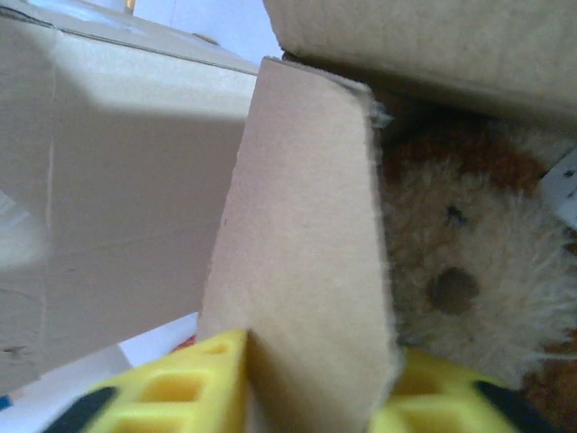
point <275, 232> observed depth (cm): 8
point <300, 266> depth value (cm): 7
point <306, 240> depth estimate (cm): 7
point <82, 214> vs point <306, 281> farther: point <82, 214>
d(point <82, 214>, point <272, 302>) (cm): 16
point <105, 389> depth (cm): 6
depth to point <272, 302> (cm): 8
